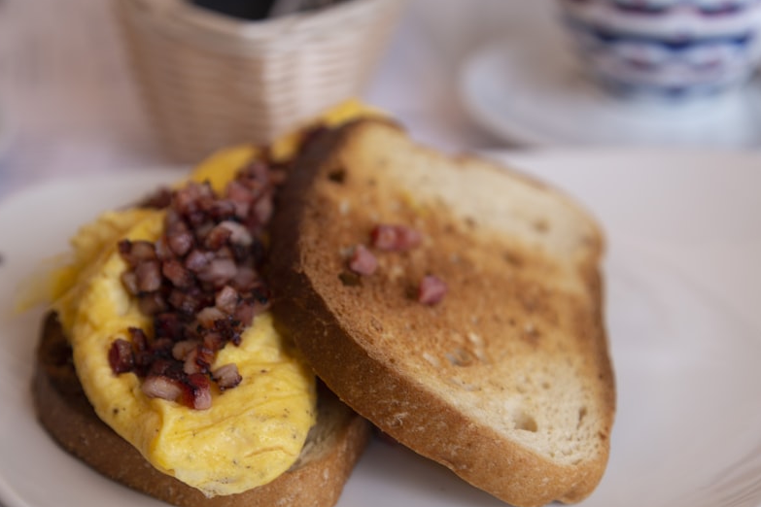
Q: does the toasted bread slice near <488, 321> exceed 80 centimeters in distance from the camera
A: No
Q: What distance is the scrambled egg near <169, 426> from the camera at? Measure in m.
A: ~0.348 meters
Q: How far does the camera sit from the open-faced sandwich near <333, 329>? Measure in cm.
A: ~37.2 centimeters
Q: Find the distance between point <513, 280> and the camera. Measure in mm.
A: ~431 millimeters
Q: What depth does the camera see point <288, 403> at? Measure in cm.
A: ~36.3 centimeters
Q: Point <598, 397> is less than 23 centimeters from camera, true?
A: No
